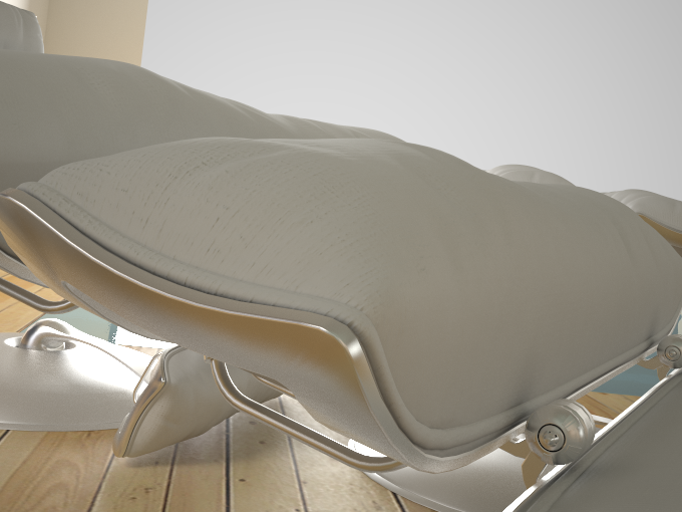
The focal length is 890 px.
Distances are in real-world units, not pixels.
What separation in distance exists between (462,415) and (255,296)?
0.09 m

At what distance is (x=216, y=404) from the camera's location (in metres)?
1.21

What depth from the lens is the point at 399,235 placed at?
0.23 m

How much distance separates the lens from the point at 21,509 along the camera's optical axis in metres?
0.96

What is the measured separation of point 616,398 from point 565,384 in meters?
1.70

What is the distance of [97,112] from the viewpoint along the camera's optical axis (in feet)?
1.13

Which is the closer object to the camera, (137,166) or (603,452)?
(137,166)

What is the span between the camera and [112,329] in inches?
80.6

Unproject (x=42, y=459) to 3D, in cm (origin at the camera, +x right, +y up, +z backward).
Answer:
(-37, -25, -112)

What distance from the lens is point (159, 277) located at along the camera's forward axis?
0.73ft

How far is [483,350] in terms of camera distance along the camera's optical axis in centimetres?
27

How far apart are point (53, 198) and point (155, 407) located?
901 mm

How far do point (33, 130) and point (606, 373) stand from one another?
1.00ft

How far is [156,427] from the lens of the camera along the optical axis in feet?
3.67

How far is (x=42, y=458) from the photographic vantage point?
3.69 ft

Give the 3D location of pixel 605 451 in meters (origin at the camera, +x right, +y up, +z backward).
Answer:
(0.10, -0.07, -0.35)

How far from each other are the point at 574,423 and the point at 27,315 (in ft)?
6.46

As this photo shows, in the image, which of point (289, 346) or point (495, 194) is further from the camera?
point (495, 194)

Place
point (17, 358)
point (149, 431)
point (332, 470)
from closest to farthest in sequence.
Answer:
point (149, 431), point (332, 470), point (17, 358)

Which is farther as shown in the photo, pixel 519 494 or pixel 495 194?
pixel 519 494

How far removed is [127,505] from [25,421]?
0.31 metres

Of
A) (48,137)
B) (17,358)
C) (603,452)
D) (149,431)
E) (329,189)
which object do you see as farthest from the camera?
(17,358)

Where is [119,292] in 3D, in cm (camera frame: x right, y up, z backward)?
(-6, -1, -23)
